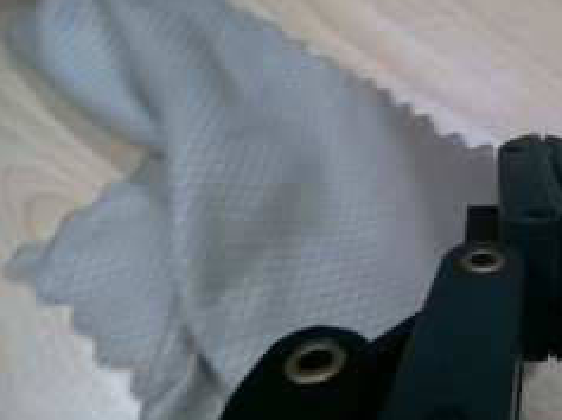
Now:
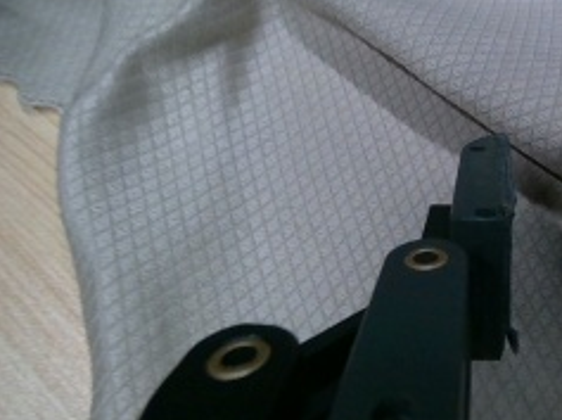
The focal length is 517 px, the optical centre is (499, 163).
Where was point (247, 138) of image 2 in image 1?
hidden
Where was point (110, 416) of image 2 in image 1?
out of view
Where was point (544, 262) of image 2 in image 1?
out of view
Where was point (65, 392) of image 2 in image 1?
out of view
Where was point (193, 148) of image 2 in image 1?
hidden
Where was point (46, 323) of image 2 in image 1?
out of view
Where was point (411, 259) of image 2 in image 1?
on the gripper
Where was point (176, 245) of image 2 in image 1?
out of view
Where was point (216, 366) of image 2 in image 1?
on the gripper
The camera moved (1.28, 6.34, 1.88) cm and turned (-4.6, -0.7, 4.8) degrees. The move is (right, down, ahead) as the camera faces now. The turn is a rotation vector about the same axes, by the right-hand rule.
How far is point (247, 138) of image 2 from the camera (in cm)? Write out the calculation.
Match in image 1: hidden, so can't triangulate
Estimated depth ≈ 10.5 cm
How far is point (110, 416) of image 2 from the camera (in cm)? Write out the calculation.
Match in image 1: out of view, so can't triangulate
Estimated depth ≈ 7.9 cm
